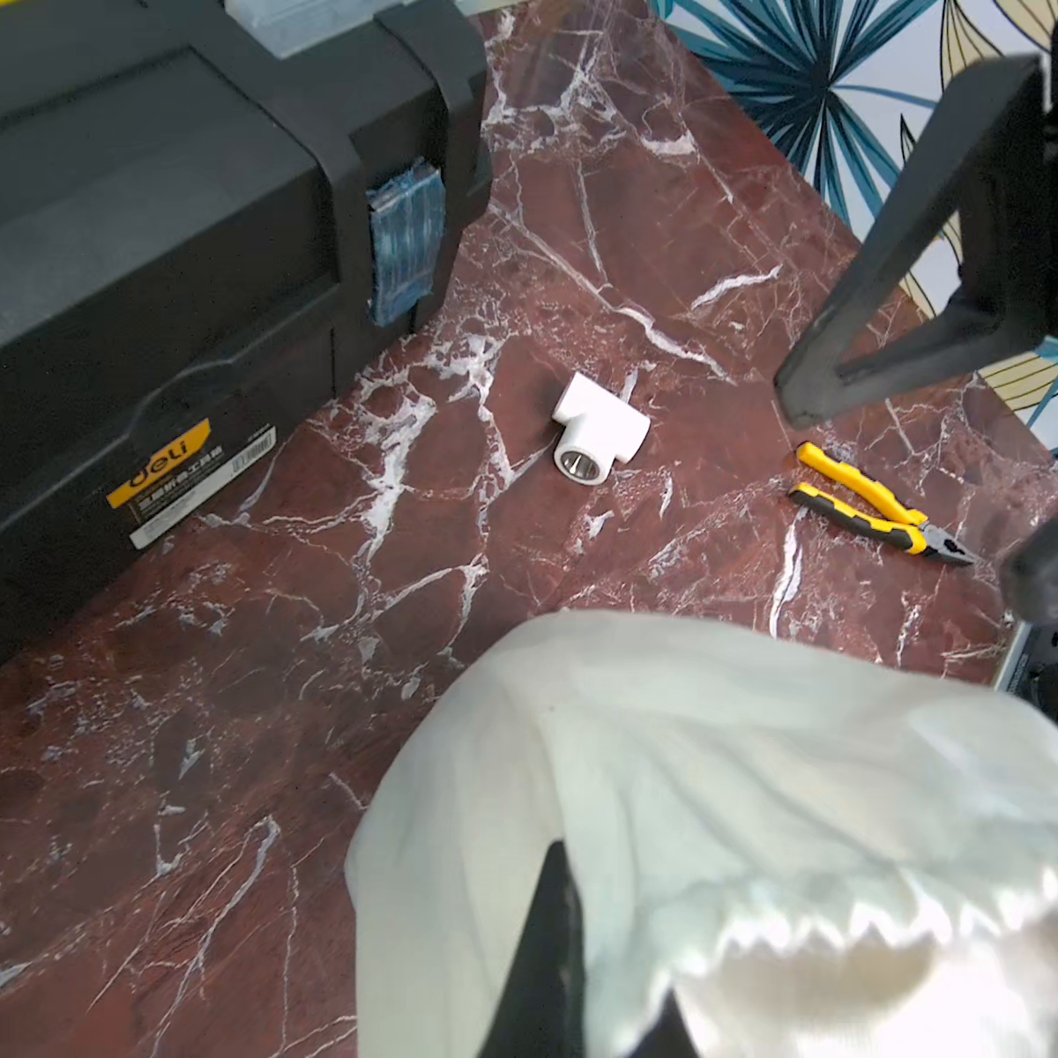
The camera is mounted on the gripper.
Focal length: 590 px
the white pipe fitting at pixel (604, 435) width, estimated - 0.059 meters
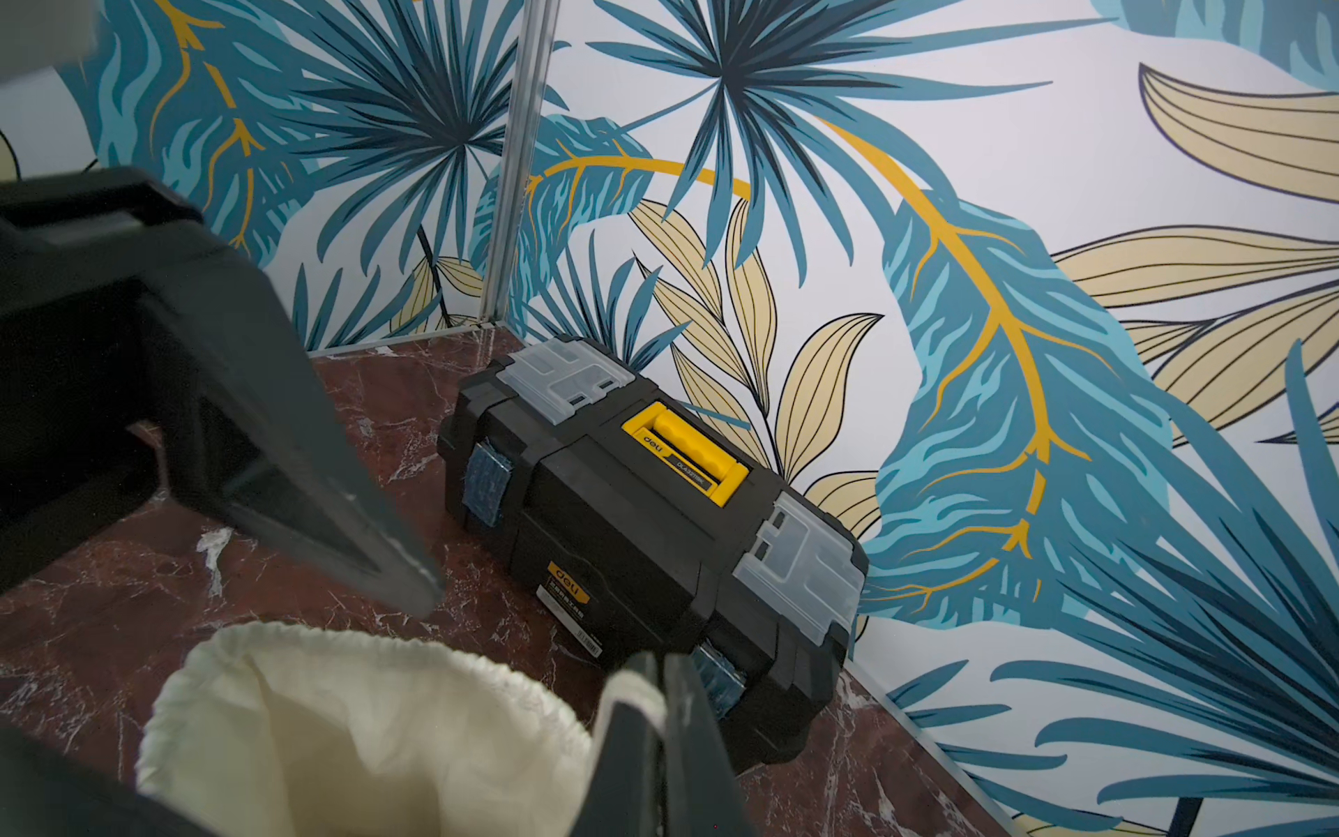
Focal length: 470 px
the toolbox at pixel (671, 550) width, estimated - 0.236 meters
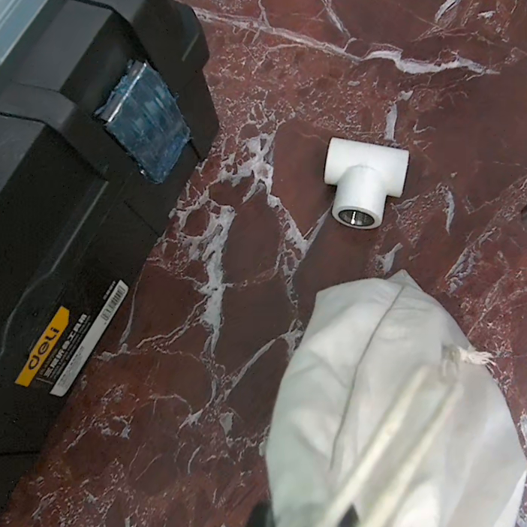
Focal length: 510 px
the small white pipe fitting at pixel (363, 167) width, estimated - 0.060 meters
